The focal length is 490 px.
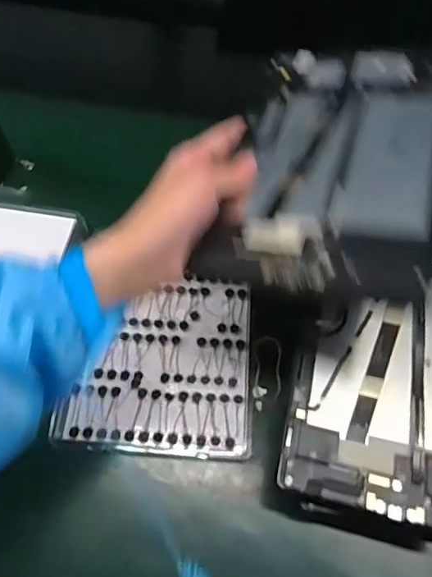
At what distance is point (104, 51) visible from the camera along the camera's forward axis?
2.904 ft

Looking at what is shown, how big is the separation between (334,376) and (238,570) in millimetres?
163

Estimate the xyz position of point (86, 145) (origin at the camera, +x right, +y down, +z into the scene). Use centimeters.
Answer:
(-25.4, -28.0, 93.7)

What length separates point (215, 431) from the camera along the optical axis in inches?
16.62

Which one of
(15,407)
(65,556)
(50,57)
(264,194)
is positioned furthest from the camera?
(50,57)

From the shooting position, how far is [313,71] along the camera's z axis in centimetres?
40.7

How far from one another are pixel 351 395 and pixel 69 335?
204 mm

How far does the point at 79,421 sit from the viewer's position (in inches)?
16.63

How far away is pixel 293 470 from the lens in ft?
1.117

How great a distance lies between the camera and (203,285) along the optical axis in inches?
18.95

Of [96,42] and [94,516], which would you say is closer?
[94,516]

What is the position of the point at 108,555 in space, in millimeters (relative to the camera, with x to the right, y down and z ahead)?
(-83, 204, 391)

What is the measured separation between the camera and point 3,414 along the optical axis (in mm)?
303

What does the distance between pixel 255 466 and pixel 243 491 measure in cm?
2.1

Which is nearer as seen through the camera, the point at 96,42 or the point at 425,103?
the point at 425,103

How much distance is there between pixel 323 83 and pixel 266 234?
162mm

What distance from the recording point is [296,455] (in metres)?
0.344

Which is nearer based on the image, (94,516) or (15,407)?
(15,407)

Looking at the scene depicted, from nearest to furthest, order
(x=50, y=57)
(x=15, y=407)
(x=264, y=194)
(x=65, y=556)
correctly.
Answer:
(x=15, y=407)
(x=264, y=194)
(x=65, y=556)
(x=50, y=57)

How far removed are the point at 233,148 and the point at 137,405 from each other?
9.12 inches

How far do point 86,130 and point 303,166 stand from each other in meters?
0.696

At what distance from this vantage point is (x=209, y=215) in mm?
326

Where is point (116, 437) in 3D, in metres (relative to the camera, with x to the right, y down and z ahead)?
(-0.083, 0.124, 0.420)
